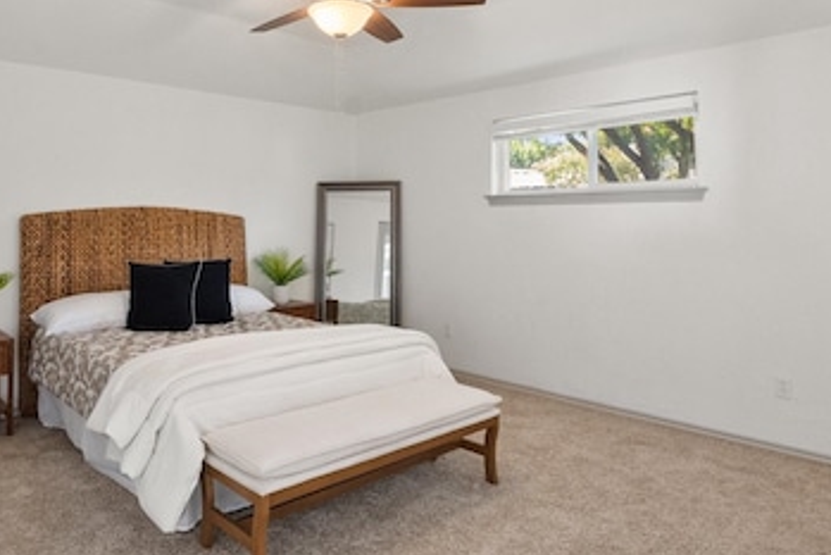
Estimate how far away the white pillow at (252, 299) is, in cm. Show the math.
Edge pixels: (230, 303), (274, 303)
Real size ≈ 31.5 cm
Size in pixels = 274 - 230 = 44 px
Focal length ≈ 640 px
Depth = focal length × real size / size in pixels = 640 × 31.5 / 44 = 458.2 cm
